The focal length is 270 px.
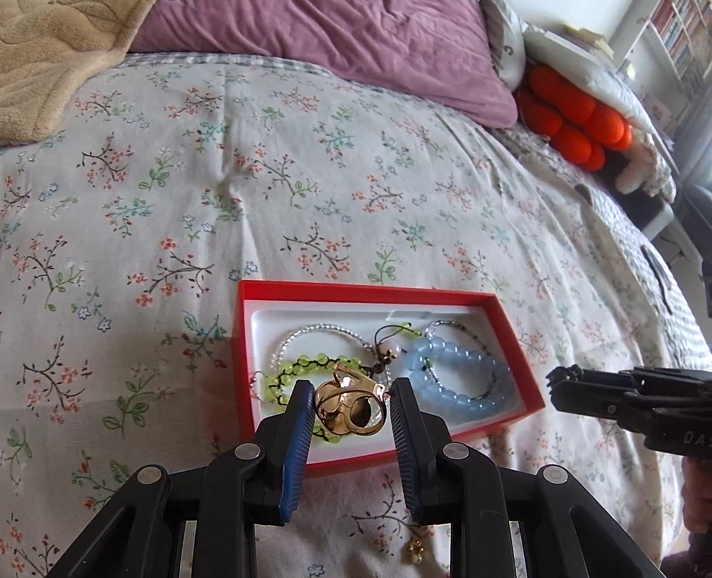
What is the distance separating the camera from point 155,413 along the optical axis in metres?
0.142

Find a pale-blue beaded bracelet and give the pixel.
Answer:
(463, 378)

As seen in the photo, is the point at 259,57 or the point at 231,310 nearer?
the point at 231,310

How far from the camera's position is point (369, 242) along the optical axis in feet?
0.911

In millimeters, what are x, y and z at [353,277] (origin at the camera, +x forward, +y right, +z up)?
(252, -3, 17)

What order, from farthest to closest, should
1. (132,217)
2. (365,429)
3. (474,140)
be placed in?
(474,140) → (132,217) → (365,429)

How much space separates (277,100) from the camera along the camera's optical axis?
0.981ft

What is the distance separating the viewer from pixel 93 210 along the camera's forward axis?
0.189 meters

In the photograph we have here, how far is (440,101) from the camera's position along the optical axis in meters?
0.551

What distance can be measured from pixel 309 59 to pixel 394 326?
0.482m

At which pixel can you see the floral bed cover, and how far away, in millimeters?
(312, 178), 287 millimeters

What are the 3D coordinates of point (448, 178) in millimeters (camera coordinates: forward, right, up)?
(377, 116, 152)

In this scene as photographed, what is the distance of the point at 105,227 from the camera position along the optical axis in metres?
0.186

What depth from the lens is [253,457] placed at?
75 millimetres

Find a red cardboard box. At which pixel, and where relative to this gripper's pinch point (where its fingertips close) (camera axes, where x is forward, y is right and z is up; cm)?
(356, 294), offset (5.4, 0.0, 3.8)

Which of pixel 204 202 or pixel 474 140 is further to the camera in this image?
pixel 474 140

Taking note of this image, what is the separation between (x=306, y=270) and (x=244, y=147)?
0.137m

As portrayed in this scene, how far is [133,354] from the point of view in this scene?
15.4 centimetres

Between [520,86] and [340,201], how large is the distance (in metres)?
0.800

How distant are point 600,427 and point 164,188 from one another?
0.489 meters

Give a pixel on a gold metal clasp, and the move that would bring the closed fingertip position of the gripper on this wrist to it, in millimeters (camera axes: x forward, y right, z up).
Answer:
(352, 409), offset (-18, -1, -5)
